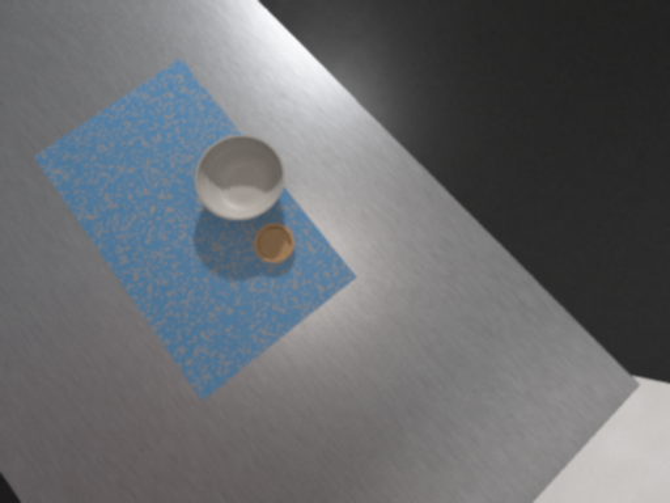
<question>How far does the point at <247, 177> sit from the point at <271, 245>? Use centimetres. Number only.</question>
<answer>10</answer>
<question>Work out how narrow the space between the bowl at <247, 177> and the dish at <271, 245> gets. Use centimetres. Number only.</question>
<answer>2</answer>
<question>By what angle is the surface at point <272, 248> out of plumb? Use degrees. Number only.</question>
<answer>90</answer>
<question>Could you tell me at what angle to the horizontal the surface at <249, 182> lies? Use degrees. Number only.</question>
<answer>0</answer>
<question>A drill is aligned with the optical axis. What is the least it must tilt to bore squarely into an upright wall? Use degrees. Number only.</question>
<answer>80</answer>
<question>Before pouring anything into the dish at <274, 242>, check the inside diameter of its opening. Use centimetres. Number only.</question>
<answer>4</answer>
